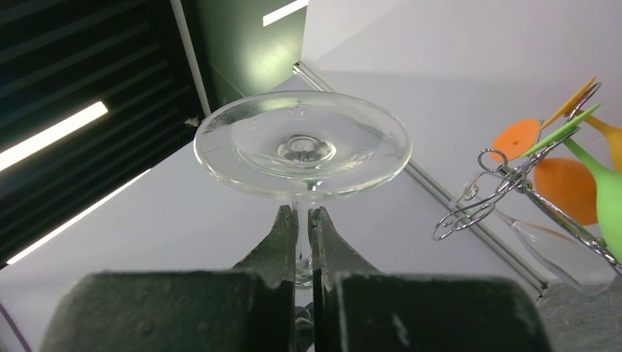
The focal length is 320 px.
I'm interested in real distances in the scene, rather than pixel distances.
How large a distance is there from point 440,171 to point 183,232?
70.4 cm

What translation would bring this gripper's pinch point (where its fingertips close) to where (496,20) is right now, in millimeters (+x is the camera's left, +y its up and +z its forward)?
(-322, 284, 388)

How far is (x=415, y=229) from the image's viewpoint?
2.856ft

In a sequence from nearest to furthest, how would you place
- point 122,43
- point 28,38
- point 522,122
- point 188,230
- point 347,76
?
point 522,122
point 188,230
point 347,76
point 28,38
point 122,43

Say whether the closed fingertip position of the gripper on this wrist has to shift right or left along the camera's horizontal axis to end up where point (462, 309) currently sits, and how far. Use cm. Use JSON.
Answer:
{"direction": "right", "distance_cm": 1.7}

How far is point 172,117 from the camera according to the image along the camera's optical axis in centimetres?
245.8

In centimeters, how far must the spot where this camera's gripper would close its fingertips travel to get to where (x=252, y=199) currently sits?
72.8

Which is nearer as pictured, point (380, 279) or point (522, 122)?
point (380, 279)

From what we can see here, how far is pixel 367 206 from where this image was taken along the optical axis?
0.884m

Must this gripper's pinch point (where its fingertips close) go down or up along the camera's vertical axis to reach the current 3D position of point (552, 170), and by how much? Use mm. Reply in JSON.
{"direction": "up", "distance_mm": 26}

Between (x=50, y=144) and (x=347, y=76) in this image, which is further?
(x=50, y=144)

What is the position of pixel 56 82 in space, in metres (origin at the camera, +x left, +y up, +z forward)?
(1.343, 0.502, 1.664)

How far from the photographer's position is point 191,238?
0.800 m

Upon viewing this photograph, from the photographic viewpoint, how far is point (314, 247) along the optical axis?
0.096 meters

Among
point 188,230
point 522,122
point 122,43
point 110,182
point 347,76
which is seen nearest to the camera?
point 522,122

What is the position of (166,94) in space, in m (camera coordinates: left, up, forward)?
(1.030, 0.599, 2.280)

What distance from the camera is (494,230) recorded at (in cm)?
84.9

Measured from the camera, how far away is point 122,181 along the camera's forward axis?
8.353 feet

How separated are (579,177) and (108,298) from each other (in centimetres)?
53.8

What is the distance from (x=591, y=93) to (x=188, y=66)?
2135 mm

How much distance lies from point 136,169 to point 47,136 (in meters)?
0.819

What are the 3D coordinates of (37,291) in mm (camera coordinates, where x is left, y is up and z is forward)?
(623, -262, 721)

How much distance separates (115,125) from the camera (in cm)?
211.3

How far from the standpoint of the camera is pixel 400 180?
3.041ft

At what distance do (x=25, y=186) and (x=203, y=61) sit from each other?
1.341 meters

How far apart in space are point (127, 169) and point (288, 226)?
109.00 inches

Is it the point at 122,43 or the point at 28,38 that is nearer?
the point at 28,38
